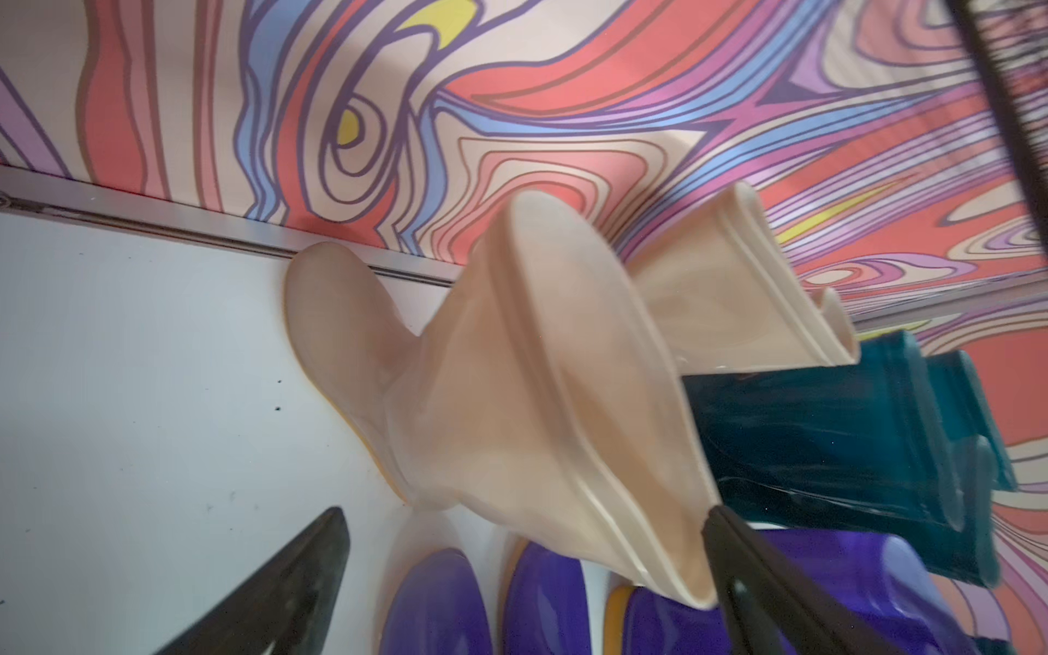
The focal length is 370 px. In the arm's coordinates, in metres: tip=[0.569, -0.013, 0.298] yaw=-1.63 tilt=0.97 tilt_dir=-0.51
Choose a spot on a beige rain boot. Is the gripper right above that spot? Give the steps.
Beige rain boot: at (733, 310)
Going straight down, the gripper lands at: (350, 490)
Offset right in the image ≈ 0.213 m
Offset up in the image ≈ 0.121 m
Image right, in the arm's axes = (cos(yaw), sin(yaw)) = (cos(-1.63), sin(-1.63)) = (-0.059, -0.998)
Image up, in the arm's axes = (-sin(yaw), cos(yaw)) = (0.998, -0.059)
Move = offset right * image right + offset up * image up = 0.213 * (-0.059, -0.998) + 0.121 * (0.998, -0.059) = (0.108, -0.220) m
Goal = tip + move = (0.569, -0.013) + (0.108, -0.220) = (0.677, -0.233) m
Length of the move = sqrt(0.108^2 + (-0.220)^2) = 0.245 m
Lined up (within 0.02 m)? 0.245 >= 0.02, so no
